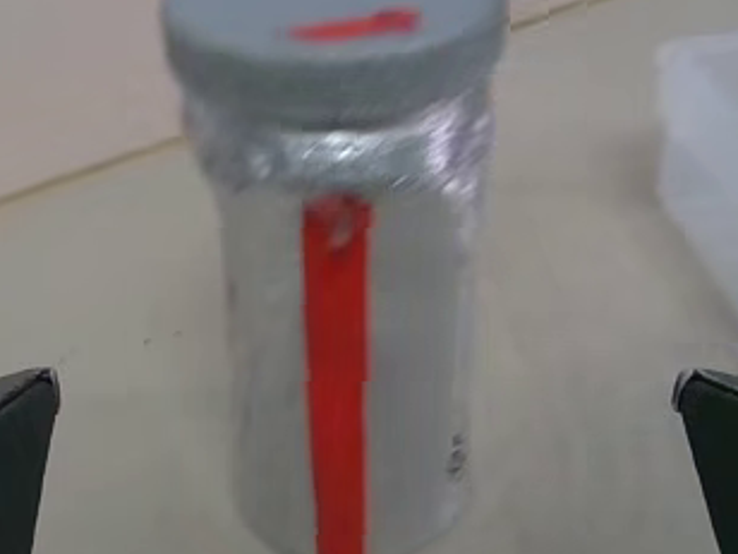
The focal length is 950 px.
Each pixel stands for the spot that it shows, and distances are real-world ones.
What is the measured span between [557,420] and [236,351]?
0.083 meters

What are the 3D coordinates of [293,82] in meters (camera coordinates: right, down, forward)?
(-0.010, -0.025, 0.123)

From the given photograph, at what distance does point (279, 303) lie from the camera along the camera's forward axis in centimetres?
14.6

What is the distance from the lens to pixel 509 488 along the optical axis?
0.196 meters

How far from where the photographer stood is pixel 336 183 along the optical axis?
0.130 metres

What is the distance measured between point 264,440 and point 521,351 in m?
0.082

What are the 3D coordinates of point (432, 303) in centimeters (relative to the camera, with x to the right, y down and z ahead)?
(1.0, 0.4, 14.8)

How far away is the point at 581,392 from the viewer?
21.6 centimetres

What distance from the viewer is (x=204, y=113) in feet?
0.436

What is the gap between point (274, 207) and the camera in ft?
0.441

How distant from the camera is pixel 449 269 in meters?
0.148

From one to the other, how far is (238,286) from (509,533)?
7.9 cm

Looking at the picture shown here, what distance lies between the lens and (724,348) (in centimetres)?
22.5

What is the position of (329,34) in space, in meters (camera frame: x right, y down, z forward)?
(-0.005, -0.032, 0.126)

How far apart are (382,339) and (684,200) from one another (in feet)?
0.448

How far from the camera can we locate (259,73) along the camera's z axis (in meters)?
0.124
